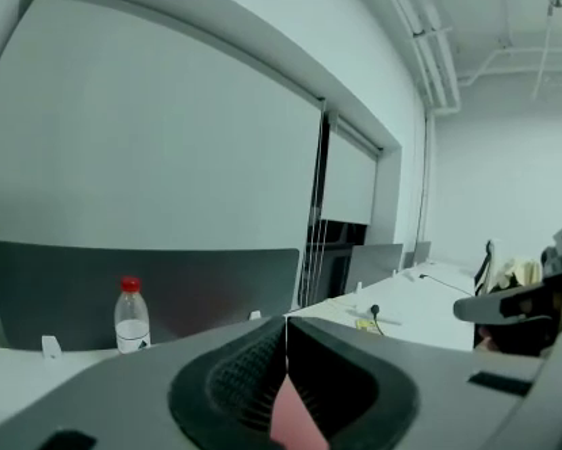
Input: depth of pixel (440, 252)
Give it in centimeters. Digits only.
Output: 218.7
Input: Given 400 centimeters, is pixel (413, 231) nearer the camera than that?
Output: Yes
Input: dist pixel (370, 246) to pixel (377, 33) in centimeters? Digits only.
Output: 162.5
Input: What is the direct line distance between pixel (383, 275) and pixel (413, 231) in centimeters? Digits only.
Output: 112.6
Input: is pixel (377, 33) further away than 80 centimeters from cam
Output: Yes
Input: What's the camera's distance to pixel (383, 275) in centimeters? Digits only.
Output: 123.3
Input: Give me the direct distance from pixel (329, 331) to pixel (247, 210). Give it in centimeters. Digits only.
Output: 69.5
